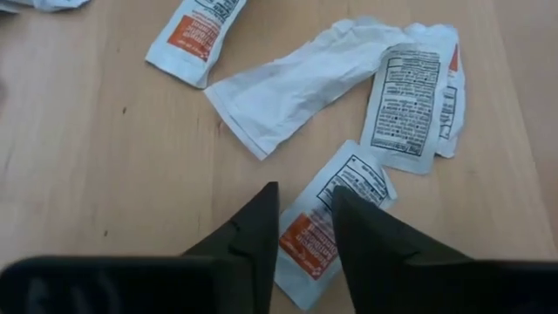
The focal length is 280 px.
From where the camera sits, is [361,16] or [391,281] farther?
[361,16]

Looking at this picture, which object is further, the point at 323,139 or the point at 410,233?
the point at 323,139

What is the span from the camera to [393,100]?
0.11 meters

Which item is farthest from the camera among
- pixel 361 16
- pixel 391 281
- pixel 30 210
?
pixel 361 16

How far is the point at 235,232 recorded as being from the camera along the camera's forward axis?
0.228 ft

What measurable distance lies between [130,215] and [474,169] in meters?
0.13

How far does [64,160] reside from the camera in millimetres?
107

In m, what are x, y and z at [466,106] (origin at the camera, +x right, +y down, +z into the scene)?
(0.079, -0.021, 0.119)

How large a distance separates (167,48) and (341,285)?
0.371 ft

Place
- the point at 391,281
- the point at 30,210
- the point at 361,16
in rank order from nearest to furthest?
the point at 391,281 → the point at 30,210 → the point at 361,16

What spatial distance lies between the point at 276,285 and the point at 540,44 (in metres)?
0.15

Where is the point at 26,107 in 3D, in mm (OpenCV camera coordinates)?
(-98, -19, 109)

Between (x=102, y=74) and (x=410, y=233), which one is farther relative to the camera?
(x=102, y=74)

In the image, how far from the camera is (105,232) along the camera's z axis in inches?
4.07

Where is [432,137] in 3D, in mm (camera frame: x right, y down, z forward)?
(60, -8, 110)

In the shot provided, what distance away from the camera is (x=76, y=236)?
10.2 cm

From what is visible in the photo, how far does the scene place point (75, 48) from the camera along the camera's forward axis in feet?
0.38

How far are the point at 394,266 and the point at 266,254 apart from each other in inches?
1.18

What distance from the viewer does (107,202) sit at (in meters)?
0.10

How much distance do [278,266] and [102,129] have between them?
86mm

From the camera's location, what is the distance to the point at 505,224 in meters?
0.11

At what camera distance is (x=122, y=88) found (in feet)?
0.37

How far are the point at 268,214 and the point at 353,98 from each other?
0.06 m
